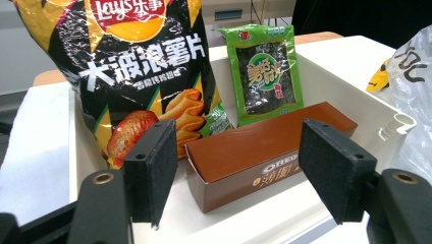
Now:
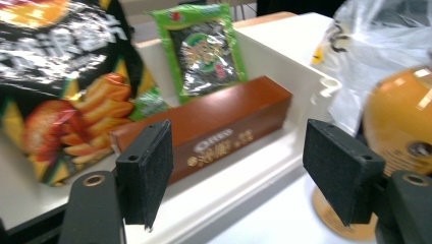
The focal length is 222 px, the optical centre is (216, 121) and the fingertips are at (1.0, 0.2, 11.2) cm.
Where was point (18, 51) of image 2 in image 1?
[121, 63]
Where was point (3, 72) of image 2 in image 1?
[104, 82]
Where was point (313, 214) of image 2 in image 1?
out of view
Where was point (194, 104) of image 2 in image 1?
[261, 125]
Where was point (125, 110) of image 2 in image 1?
[197, 124]
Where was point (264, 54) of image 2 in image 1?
[326, 79]
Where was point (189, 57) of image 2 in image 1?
[251, 75]
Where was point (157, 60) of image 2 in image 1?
[221, 75]
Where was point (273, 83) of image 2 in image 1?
[336, 111]
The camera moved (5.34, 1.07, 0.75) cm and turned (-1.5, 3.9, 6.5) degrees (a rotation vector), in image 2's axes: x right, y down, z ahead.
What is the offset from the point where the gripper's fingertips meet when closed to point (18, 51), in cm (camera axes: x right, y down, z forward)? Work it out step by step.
Match in image 1: (121, 63)
Lens distortion: small
With the camera's turn undone = (121, 63) rotated by (1.5, -3.9, -6.5) degrees = (95, 67)
Shift in x = 95 - 18 = 77 px
Pixels from centre = 95 - 216 = -121 px
Depth = (focal length · move right - pixels from centre · move ahead) / shift = (222 · 5.34 - (-121) · 0.75) / 77 = (1185.48 - (-90.75)) / 77 = 1276.23 / 77 = 16.6 cm
Right of the camera ≈ -15.0 cm
Down from the camera ≈ -5.4 cm
From the fingertips = (right, down, depth) - fingertips = (-15.0, -5.4, 16.6) - (1.0, 0.2, 11.2) = (-16.0, -5.6, 5.4) cm
Is that point where the fingertips would close? no
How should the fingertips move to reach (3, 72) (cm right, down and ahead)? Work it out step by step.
Match in image 1: (104, 82)
Lens distortion: small
With the camera's turn undone = (104, 82) rotated by (1.5, -3.9, -6.5) degrees = (80, 89)
Shift in x = 80 - 3 = 77 px
Pixels from centre = 80 - 216 = -136 px
Depth = (focal length · move right - pixels from centre · move ahead) / shift = (222 · 5.34 - (-136) · 0.75) / 77 = (1185.48 - (-102)) / 77 = 1287.48 / 77 = 16.7 cm
Right of the camera ≈ -16.2 cm
Down from the camera ≈ -3.8 cm
From the fingertips = (right, down, depth) - fingertips = (-16.2, -3.8, 16.7) - (1.0, 0.2, 11.2) = (-17.2, -4.0, 5.5) cm
Is that point where the fingertips would close? no
